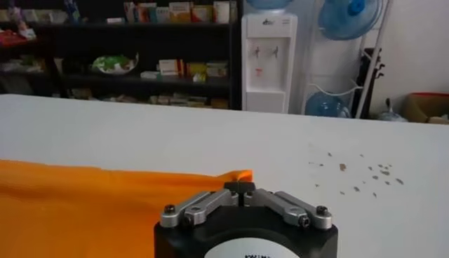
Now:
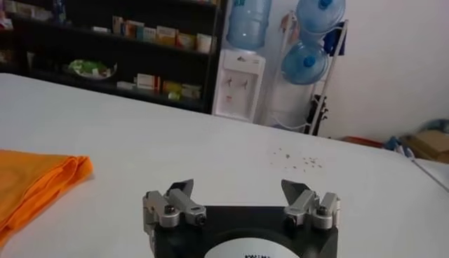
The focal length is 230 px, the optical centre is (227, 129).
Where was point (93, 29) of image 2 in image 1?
[107, 21]
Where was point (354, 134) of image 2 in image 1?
[422, 90]
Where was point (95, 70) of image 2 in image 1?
[117, 65]
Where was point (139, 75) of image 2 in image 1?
[161, 62]
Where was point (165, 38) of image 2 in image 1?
[180, 15]
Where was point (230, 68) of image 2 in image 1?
[256, 36]
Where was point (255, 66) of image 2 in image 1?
[285, 28]
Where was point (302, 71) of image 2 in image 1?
[346, 22]
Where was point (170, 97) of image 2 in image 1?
[195, 80]
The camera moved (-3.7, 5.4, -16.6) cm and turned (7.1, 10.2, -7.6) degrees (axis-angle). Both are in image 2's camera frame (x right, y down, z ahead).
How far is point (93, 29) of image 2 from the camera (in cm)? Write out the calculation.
Same point in image 1: (107, 21)
Lens distortion: small
With the camera's turn undone = (107, 21) rotated by (-7.1, -10.2, 7.6) degrees = (73, 26)
Disparity in x = 73 − 93 = -20 px
Pixels from centre = 73 − 227 = -154 px
Depth = (focal length × move right − pixels from centre × move ahead) / disparity = (230 × (-3.7) − (-154) × (-16.6)) / (-20) = (-851 − 2556.4) / (-20) = -3407.4 / (-20) = 170.4 cm
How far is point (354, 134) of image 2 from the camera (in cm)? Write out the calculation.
Same point in image 1: (422, 90)
Lens distortion: small
With the camera's turn undone = (422, 90) rotated by (-7.1, -10.2, 7.6) degrees = (361, 142)
Disparity in y = 142 − 134 = 8 px, too small to triangulate
Depth by eye ≈ 200.7 cm
